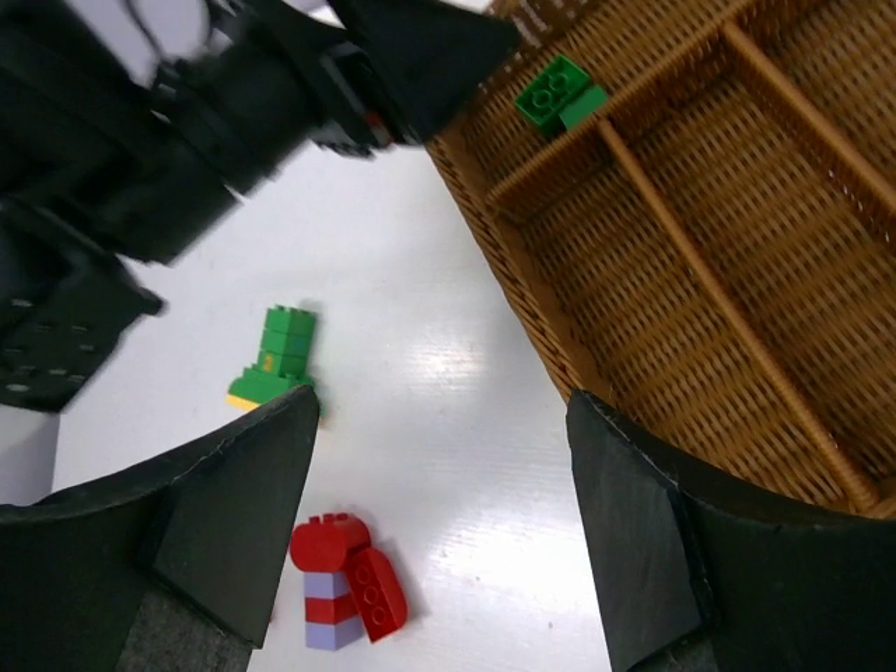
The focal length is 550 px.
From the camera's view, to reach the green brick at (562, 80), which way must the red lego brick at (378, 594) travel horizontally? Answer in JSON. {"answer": "right"}
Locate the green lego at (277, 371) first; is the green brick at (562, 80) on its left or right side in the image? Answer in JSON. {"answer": "right"}
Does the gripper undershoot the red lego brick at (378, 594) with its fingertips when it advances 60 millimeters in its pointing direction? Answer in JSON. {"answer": false}
